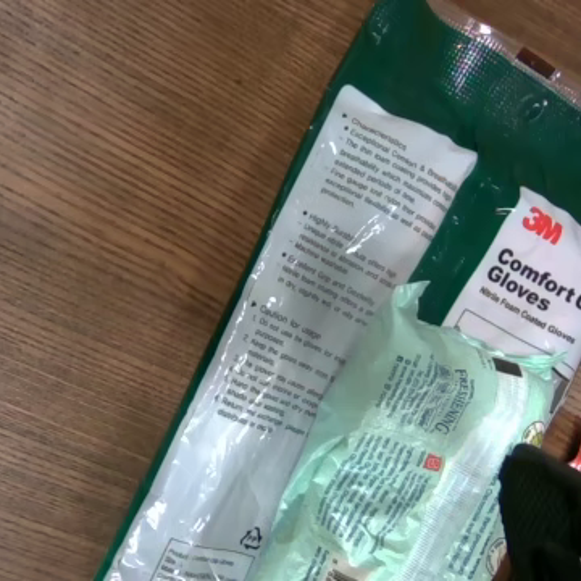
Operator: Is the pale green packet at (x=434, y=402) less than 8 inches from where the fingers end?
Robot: Yes.
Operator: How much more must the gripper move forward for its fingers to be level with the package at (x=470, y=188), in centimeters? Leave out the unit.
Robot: 10.6
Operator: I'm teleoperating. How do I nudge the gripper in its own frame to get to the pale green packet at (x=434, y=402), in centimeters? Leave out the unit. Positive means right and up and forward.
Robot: [+5.8, -2.3, +5.1]
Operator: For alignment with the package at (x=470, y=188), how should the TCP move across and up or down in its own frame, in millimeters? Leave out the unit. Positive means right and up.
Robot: [+82, +25]
